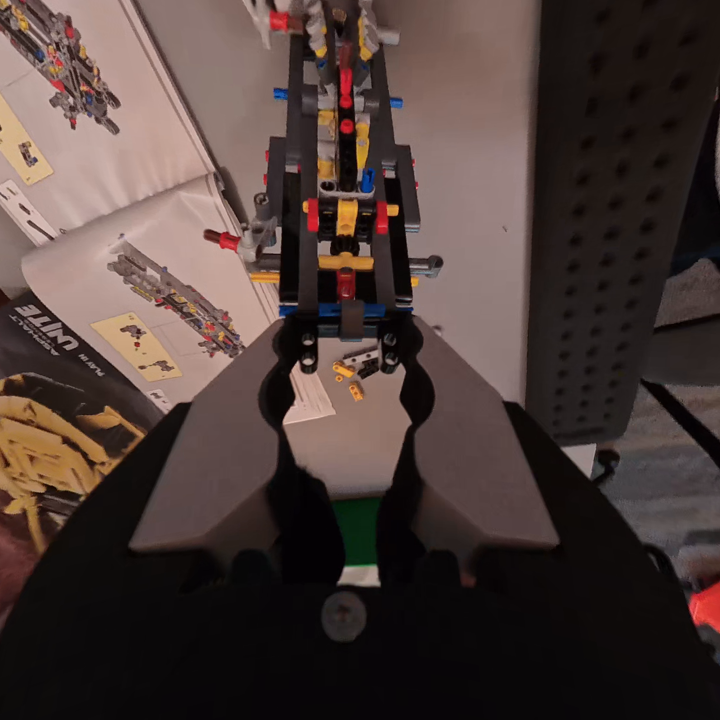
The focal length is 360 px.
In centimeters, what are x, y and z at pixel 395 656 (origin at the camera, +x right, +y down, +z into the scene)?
(0.4, 3.7, 4.6)

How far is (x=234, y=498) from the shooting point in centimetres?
6.8

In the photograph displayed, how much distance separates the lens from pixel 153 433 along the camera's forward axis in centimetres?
8.3

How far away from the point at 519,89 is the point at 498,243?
102mm

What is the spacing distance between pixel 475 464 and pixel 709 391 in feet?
5.29

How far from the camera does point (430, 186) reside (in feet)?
0.93

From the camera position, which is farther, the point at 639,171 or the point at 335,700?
the point at 639,171

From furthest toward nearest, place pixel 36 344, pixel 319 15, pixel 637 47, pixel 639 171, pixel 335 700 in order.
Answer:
pixel 36 344 → pixel 639 171 → pixel 637 47 → pixel 319 15 → pixel 335 700

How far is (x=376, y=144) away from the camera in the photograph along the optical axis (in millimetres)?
184

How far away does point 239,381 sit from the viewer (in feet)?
0.33

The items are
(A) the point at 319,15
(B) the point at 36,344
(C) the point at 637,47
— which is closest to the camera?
(A) the point at 319,15

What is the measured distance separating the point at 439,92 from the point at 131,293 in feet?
0.99

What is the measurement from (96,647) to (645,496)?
2.01 meters

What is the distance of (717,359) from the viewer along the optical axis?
38.3 centimetres

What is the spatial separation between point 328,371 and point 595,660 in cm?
35.3

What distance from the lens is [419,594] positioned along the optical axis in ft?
0.17

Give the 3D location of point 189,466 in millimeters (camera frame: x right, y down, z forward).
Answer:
(-36, 22, 75)

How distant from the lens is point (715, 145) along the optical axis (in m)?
0.29

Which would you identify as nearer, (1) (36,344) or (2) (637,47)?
(2) (637,47)

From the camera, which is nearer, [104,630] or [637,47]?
[104,630]

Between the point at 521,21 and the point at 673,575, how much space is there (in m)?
1.37

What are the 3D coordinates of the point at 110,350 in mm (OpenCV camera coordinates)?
(-260, -9, 369)

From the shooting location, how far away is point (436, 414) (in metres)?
0.09
